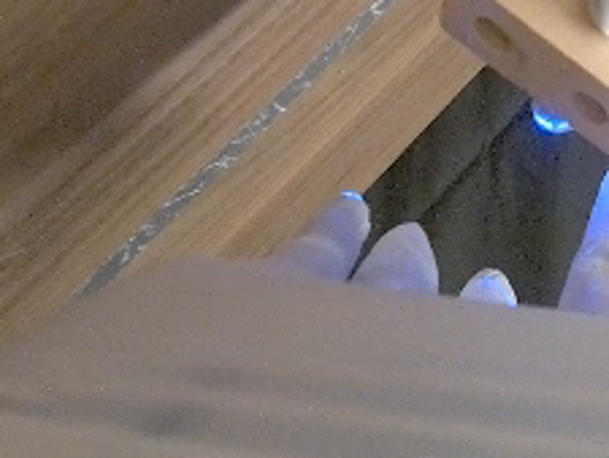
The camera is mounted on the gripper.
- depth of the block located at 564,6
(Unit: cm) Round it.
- ~14cm.
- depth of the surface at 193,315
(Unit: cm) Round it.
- ~8cm.
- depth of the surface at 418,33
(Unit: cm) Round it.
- ~37cm.
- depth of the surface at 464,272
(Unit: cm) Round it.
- ~54cm.
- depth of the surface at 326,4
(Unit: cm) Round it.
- ~27cm.
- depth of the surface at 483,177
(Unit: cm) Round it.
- ~54cm.
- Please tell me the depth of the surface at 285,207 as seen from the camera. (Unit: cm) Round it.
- ~43cm.
